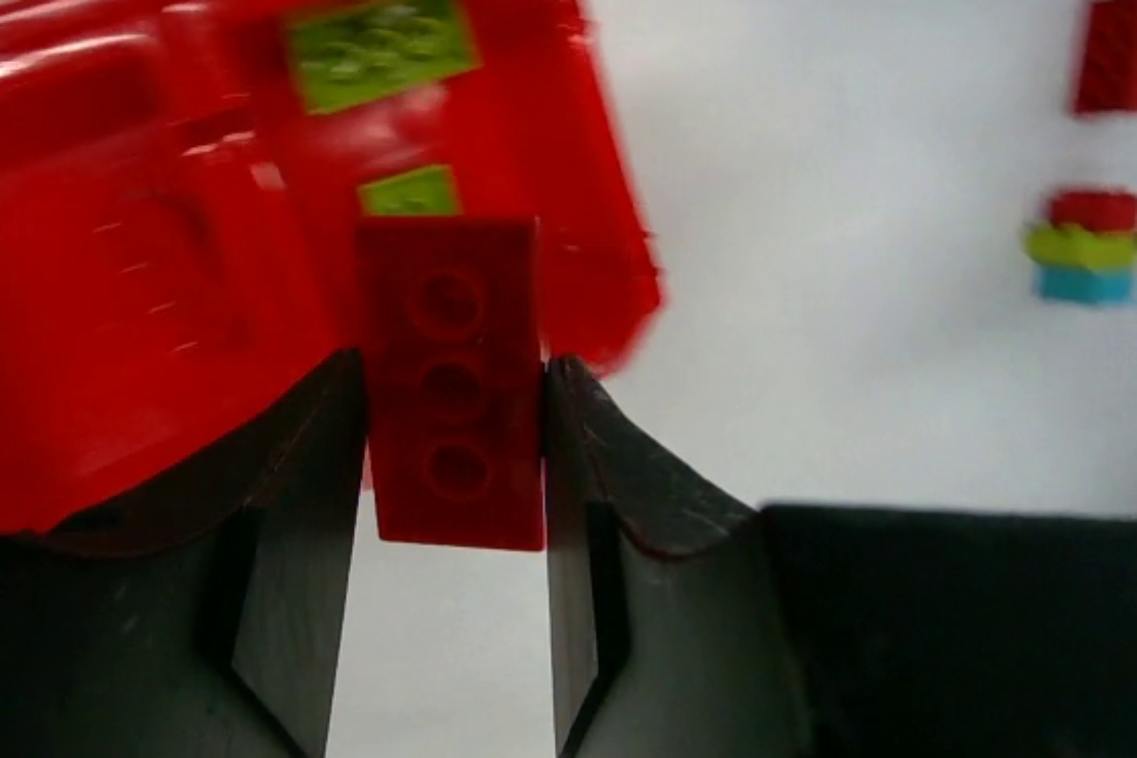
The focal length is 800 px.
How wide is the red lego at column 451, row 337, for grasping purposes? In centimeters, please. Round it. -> 3 cm, roughly.
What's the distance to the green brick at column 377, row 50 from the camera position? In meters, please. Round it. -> Approximately 0.29 m.
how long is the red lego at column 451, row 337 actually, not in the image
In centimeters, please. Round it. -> I'd say 6 cm.
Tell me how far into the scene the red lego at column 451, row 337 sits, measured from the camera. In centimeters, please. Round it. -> 13 cm, roughly.
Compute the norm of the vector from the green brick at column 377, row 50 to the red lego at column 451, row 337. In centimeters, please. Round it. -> About 18 cm.
